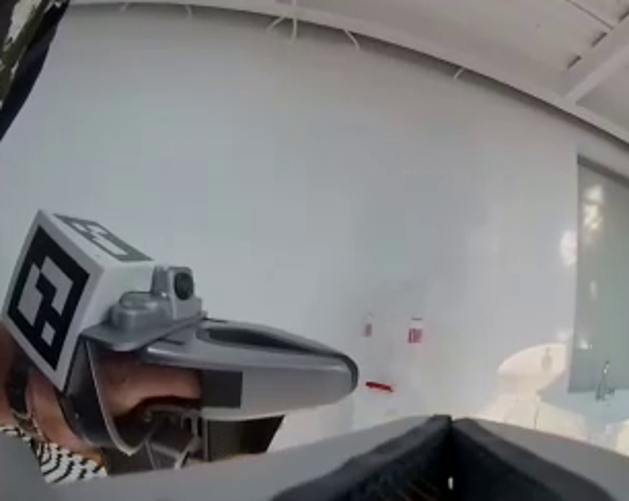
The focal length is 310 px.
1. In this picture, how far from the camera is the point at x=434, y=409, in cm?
Depth: 137.8 cm.
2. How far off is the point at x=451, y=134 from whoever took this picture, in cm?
The depth is 165.0 cm.
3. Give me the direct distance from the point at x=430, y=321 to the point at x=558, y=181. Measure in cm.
Looks like 130.4 cm.
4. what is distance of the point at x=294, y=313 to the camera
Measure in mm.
I'd say 1504 mm.
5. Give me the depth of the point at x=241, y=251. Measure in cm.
I'd estimate 157.2 cm.
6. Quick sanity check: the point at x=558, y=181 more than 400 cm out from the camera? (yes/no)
no
